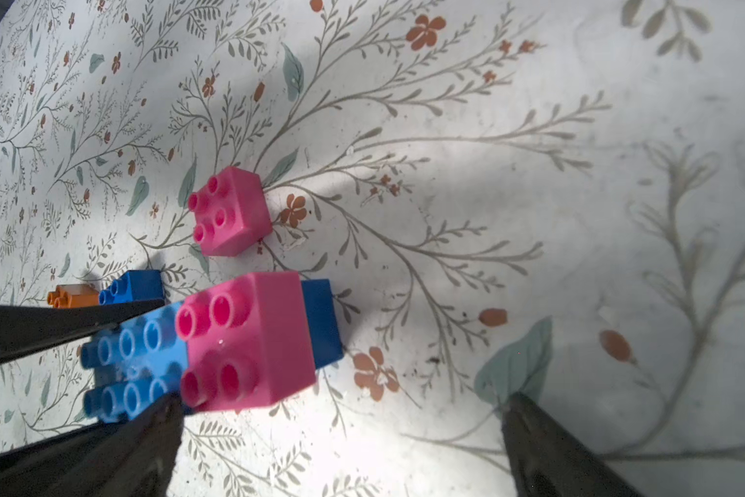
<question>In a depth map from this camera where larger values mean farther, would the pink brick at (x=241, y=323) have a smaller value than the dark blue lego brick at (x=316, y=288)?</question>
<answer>Yes</answer>
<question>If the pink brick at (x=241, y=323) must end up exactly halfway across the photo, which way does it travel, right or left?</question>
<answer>Right</answer>
